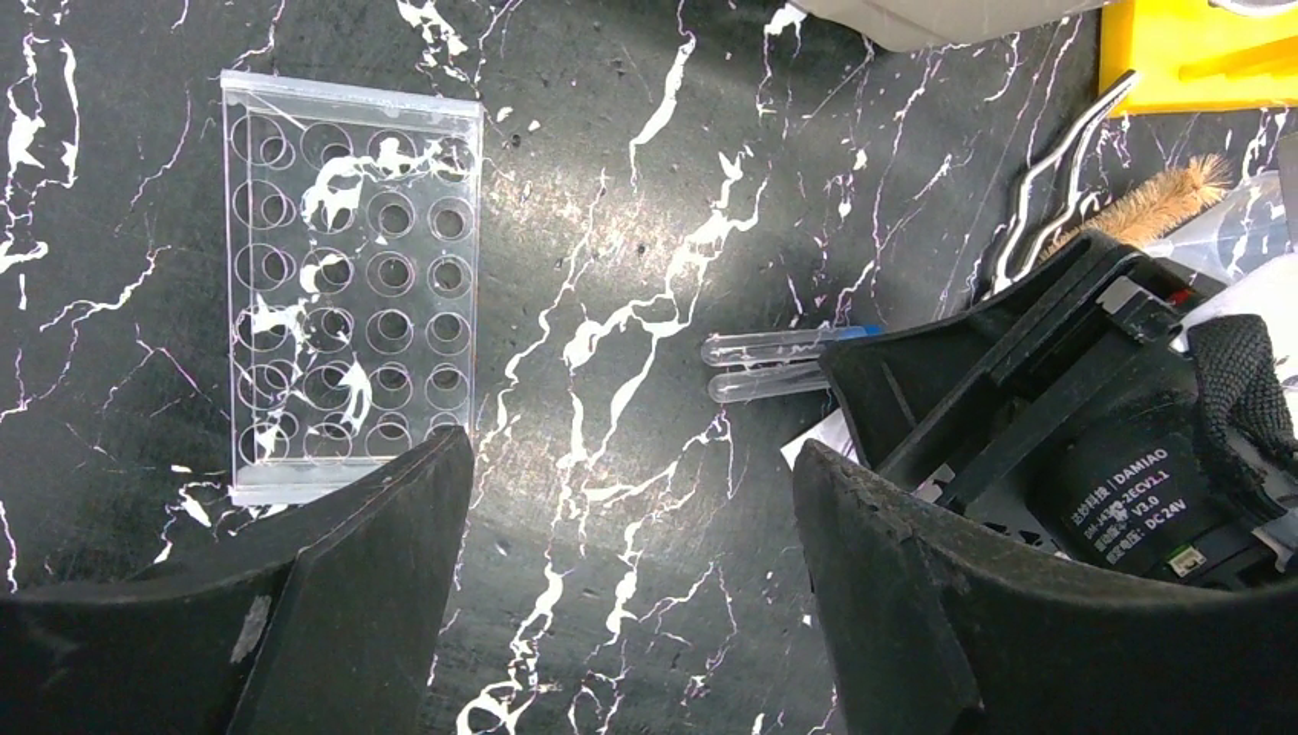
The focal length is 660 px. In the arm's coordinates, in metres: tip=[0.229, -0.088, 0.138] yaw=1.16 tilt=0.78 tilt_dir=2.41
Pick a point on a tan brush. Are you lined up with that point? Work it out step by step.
Tan brush: pixel (1182, 190)
Spot straight below the gripper: (538, 375)
Gap right in the picture ≈ 0.307 m
Gap up in the picture ≈ 0.080 m
Picture right, in the arm's axes = (cos(yaw), sin(yaw)) = (cos(1.16), sin(1.16)) = (0.399, 0.917)
Picture up, in the arm's axes = (-sin(yaw), cos(yaw)) = (-0.917, 0.399)
Move = gap right · picture right + gap up · picture up = 0.307 · (0.399, 0.917) + 0.080 · (-0.917, 0.399) = (0.049, 0.313) m
New position = tip + move = (0.229, -0.088) + (0.049, 0.313) = (0.278, 0.225) m
Distance to move = √(0.049² + 0.313²) = 0.317 m
Lined up (within 0.02 m)? 0.317 ≥ 0.02, so no
